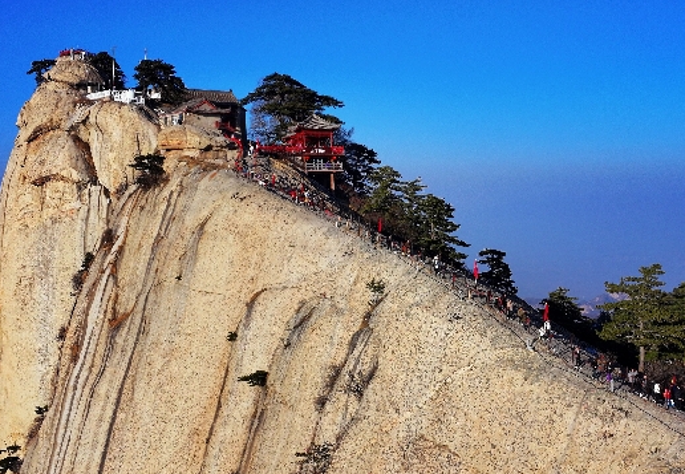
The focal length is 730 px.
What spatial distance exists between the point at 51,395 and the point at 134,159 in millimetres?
19169

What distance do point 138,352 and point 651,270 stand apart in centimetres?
3318

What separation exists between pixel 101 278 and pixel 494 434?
118 ft

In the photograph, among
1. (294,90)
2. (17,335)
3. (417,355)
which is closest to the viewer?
(417,355)

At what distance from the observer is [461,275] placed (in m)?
42.4

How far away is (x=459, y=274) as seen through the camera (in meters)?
43.3

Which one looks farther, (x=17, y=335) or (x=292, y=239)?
(x=17, y=335)

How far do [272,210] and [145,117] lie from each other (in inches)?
846

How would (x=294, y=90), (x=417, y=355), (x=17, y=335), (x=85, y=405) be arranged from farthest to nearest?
(x=294, y=90) > (x=17, y=335) > (x=85, y=405) > (x=417, y=355)

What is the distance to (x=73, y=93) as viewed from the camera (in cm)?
6784

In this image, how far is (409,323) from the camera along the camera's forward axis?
112 ft

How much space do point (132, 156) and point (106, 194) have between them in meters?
3.72

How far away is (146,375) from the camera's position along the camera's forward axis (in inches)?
1835

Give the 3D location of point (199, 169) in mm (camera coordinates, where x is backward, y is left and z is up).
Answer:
(-53058, 10212, 4841)

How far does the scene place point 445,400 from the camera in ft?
102

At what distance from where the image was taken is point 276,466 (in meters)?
36.0

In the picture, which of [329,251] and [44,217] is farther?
[44,217]

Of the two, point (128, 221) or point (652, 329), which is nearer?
point (652, 329)

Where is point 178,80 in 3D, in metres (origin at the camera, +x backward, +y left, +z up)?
(-77.74, 17.10, 16.36)

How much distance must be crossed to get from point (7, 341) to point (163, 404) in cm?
2334

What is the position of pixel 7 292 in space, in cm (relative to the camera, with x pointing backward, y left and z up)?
(-6101, 2741, -459)

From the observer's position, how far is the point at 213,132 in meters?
57.2

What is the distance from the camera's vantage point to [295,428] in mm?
36101
